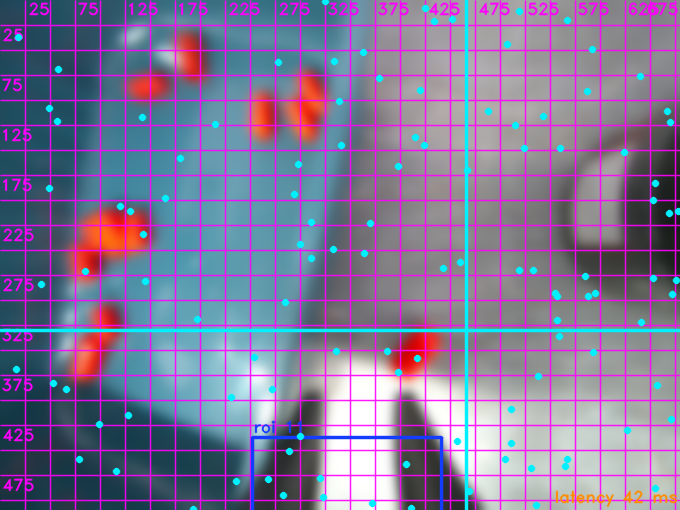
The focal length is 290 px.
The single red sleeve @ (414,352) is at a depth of 0.121 m.
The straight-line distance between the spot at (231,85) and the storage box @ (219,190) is 0.047 m.
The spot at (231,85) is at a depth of 0.141 m.
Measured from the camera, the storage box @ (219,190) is 0.144 m away.
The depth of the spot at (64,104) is 0.141 m.
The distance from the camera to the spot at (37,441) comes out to 0.154 m.
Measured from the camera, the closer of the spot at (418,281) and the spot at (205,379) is the spot at (418,281).
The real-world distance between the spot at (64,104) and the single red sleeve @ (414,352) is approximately 0.194 m.
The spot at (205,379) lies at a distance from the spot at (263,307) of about 0.049 m.
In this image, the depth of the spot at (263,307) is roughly 0.141 m.
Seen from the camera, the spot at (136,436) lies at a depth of 0.161 m.
